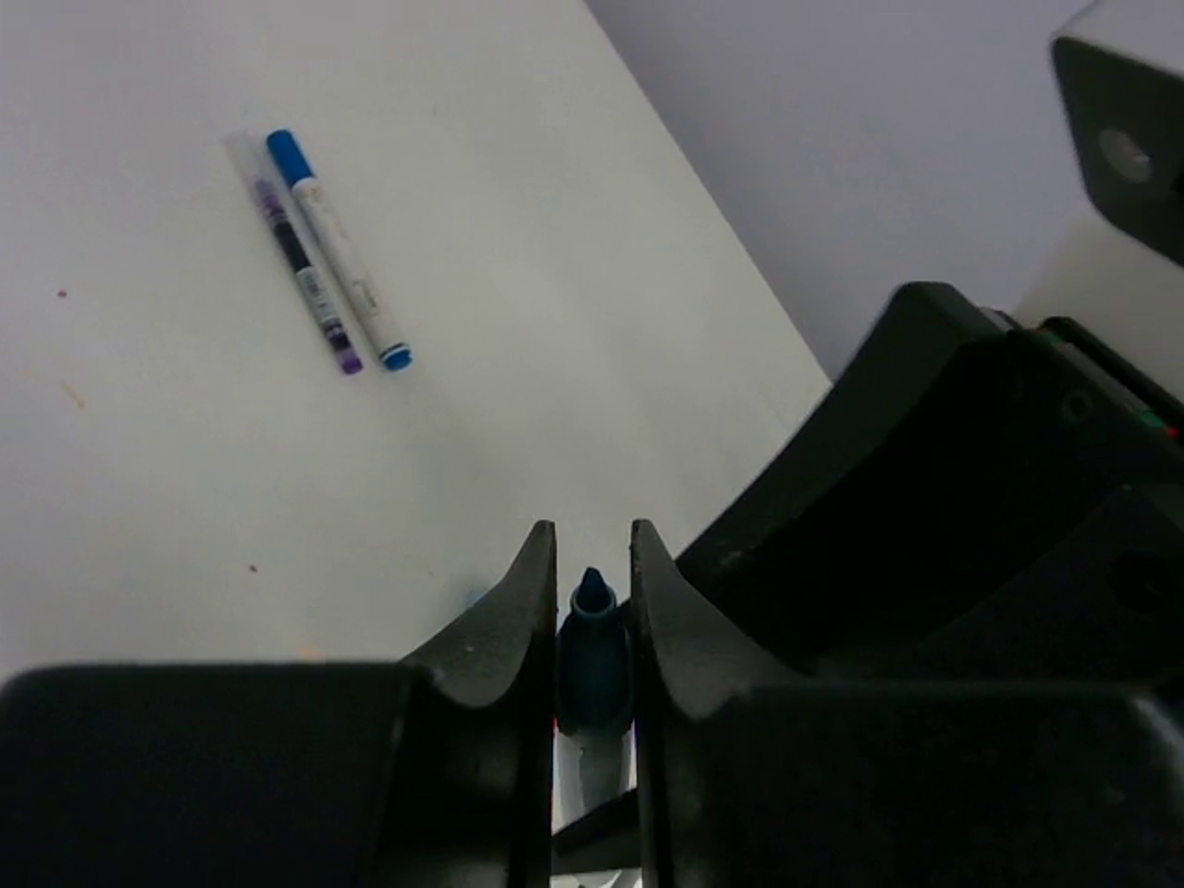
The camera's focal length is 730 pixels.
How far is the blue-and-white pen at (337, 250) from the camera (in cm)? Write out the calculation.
Physical span ≈ 14.4 cm
Opposite edges: (273, 132), (401, 366)
Apparent span = sqrt((401 - 273)^2 + (366 - 132)^2) = 267 px
Depth = focal length * physical span / apparent span = 730 * 14.4 / 267 = 39.4 cm
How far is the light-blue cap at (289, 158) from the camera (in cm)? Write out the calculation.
Physical span ≈ 3.0 cm
Opposite edges: (276, 132), (300, 180)
Apparent span = sqrt((300 - 276)^2 + (180 - 132)^2) = 54 px
Depth = focal length * physical span / apparent span = 730 * 3.0 / 54 = 40.6 cm
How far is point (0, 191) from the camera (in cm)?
29.6
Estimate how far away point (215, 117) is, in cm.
37.8
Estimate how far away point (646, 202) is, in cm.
62.8
